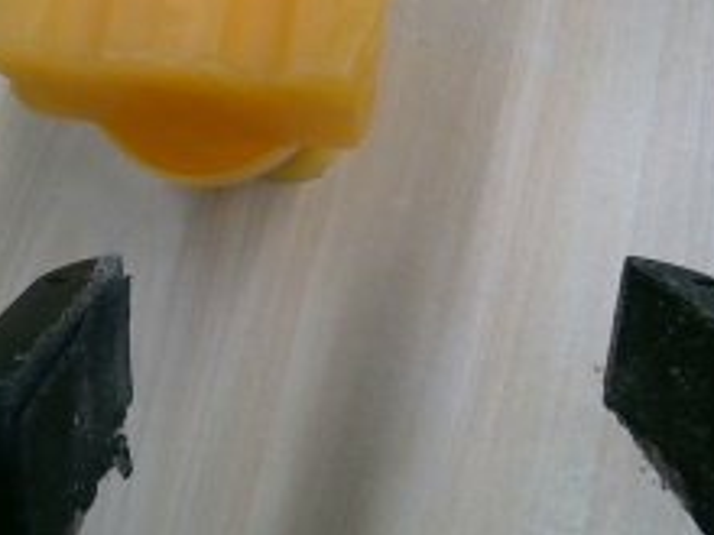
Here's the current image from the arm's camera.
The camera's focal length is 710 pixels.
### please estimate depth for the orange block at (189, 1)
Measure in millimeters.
113

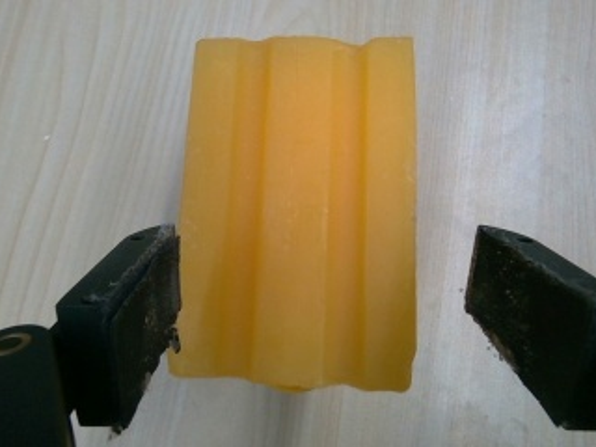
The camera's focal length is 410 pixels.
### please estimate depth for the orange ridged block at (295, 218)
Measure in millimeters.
119

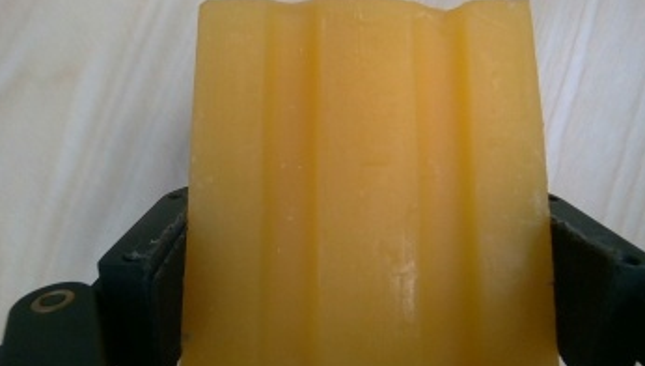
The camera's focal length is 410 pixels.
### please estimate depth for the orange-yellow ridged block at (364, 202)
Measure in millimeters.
74

